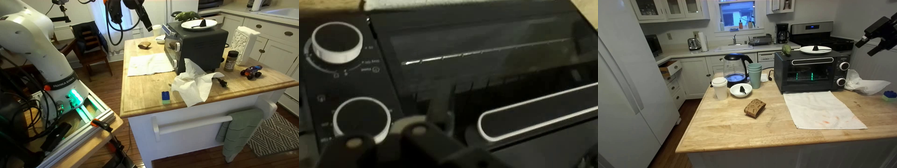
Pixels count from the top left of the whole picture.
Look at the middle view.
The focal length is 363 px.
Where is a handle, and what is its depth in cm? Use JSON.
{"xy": [564, 107], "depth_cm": 36.3}
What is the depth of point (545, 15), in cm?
49.6
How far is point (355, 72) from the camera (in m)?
0.330
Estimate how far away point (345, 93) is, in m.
0.312
